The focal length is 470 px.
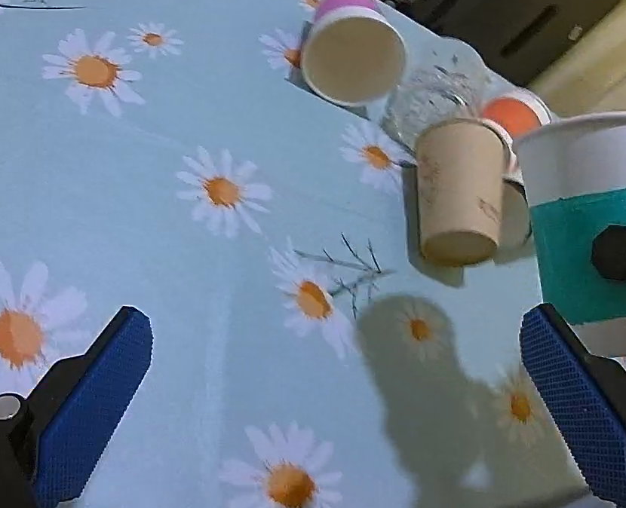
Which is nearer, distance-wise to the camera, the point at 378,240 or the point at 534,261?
the point at 378,240

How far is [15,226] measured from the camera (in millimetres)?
178

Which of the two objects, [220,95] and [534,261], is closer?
[220,95]

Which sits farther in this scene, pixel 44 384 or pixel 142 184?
pixel 142 184

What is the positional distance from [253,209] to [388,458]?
0.153 metres

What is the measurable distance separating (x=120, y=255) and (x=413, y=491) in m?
0.191

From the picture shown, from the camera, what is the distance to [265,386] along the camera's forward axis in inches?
8.42

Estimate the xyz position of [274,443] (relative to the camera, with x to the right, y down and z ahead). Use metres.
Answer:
(-0.018, 0.088, 0.203)

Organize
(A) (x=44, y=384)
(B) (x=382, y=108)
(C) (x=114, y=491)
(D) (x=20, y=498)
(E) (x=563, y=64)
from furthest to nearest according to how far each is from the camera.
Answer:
(E) (x=563, y=64)
(B) (x=382, y=108)
(C) (x=114, y=491)
(A) (x=44, y=384)
(D) (x=20, y=498)

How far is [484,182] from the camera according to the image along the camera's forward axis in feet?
0.946

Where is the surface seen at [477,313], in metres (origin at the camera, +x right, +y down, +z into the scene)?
(0.115, 0.045, 0.316)

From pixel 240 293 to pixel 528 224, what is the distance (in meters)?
0.222

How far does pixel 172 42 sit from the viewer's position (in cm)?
27.4

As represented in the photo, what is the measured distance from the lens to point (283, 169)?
11.00 inches

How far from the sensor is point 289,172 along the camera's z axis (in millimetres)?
281

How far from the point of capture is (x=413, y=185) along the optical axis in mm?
343

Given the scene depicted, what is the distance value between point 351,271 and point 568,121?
155mm

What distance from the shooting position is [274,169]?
27.6cm

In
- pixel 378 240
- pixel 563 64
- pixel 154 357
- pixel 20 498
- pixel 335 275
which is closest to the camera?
pixel 20 498

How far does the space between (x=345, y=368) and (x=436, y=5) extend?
1312 millimetres

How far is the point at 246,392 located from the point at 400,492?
0.099m

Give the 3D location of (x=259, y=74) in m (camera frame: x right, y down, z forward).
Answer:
(-0.038, -0.123, 0.306)

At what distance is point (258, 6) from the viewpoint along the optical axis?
13.43 inches
